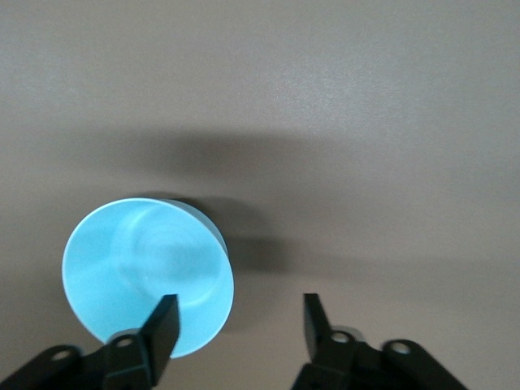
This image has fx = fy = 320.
What is the separation between the fingertips and the blue bowl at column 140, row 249, in mm?

130 mm

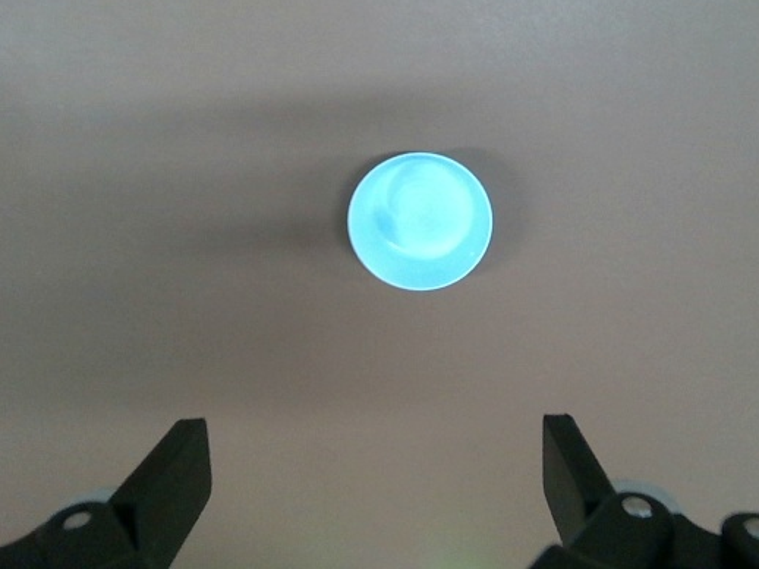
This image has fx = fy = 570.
What is the separation between the fingertips and the blue bowl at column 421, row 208, in mm?

350 mm

